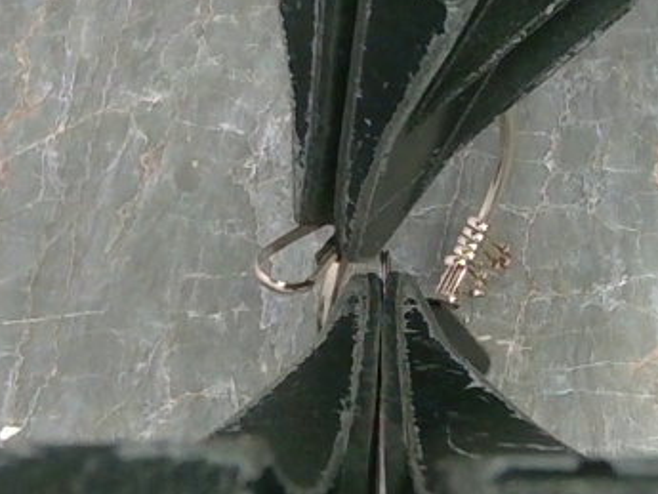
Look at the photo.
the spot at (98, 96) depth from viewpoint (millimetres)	364
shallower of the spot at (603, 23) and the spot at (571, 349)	spot at (603, 23)
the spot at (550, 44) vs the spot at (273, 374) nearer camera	spot at (550, 44)
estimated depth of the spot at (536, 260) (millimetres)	283
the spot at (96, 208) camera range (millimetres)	344
